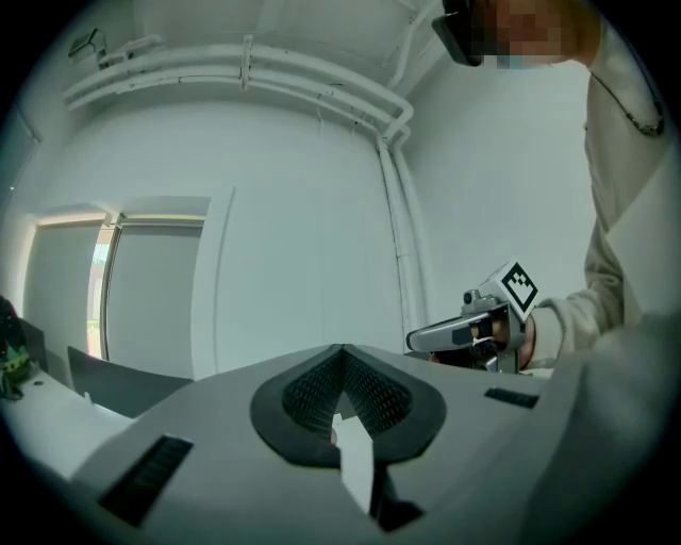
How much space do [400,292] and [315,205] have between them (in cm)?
72.4

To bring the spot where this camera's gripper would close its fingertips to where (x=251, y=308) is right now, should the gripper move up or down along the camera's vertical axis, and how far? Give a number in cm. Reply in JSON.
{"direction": "down", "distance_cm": 10.4}

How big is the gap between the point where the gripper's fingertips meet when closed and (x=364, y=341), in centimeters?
75.0

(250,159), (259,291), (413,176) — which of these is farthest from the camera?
(413,176)

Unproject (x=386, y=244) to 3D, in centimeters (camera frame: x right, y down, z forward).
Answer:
(31.1, -16.6, 100.3)

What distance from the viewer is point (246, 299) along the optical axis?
595 millimetres

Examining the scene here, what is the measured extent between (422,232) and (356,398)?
47.12 inches

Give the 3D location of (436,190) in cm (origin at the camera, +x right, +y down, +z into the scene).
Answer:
(74.5, -60.9, 102.9)

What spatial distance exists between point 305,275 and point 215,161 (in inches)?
31.66

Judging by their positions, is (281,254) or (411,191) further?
(411,191)

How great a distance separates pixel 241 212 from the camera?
65.6 centimetres

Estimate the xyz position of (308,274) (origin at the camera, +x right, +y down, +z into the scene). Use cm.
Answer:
(-14.4, 2.0, 73.9)

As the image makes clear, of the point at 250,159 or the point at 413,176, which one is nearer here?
the point at 250,159

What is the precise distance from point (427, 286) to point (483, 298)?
0.871 m

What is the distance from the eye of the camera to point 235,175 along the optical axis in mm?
674

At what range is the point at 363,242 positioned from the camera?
0.924m

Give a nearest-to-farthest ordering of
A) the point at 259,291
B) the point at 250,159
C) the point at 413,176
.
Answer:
the point at 259,291 → the point at 250,159 → the point at 413,176

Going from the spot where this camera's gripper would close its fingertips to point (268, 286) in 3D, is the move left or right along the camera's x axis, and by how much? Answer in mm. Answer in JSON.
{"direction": "left", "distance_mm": 308}

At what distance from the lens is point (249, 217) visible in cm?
67.0

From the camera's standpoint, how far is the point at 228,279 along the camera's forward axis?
1.899 feet

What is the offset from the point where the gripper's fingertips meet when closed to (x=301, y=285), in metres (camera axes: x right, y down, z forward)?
(-0.177, 0.019, 0.604)

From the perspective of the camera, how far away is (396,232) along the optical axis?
3.425 ft

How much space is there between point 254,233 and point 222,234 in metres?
0.141

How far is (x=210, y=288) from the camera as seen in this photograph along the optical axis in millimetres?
522

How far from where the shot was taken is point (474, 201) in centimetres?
81.3

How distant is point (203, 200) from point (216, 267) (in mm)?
349

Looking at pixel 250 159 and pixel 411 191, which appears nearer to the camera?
pixel 250 159
